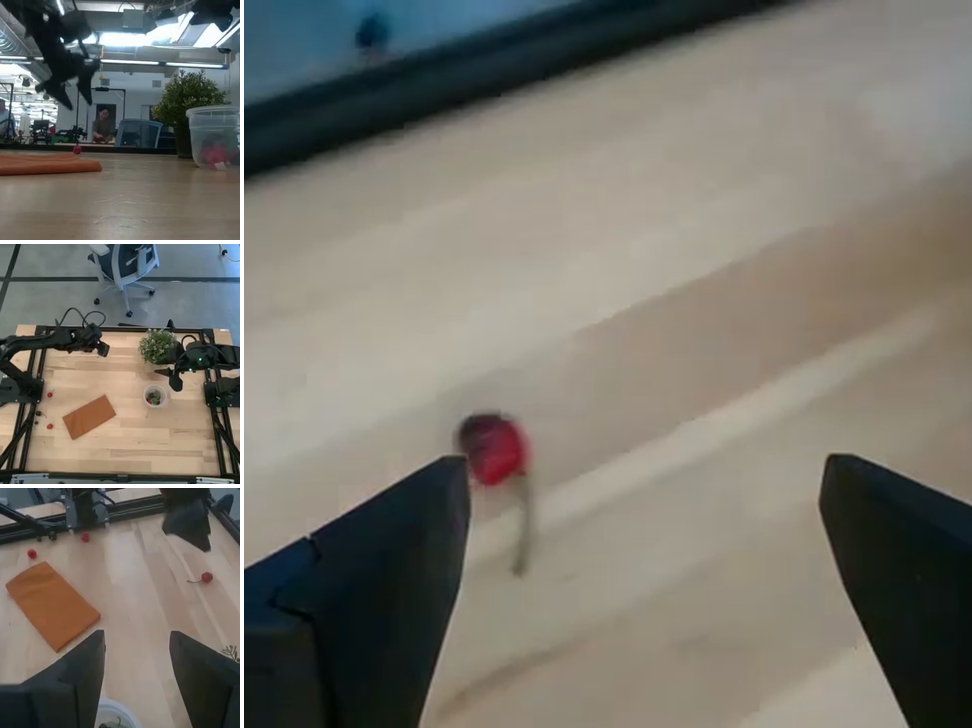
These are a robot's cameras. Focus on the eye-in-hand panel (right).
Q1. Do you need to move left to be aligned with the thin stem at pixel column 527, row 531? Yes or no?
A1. yes

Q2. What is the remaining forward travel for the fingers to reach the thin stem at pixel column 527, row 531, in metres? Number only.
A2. 0.093

